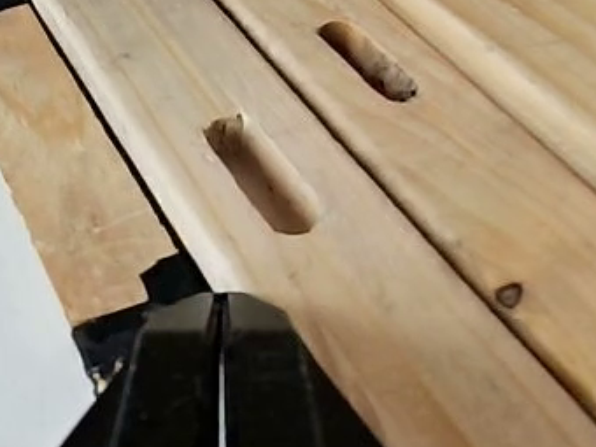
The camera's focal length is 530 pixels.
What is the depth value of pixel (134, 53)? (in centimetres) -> 12.0 centimetres.
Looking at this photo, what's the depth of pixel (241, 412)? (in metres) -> 0.063 metres.
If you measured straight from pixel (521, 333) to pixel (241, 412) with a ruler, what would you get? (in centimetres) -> 5.5 centimetres.
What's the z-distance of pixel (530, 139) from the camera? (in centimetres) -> 12.0 centimetres.
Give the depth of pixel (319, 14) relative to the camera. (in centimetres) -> 13.5 centimetres.
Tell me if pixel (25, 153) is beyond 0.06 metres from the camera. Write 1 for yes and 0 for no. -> 1
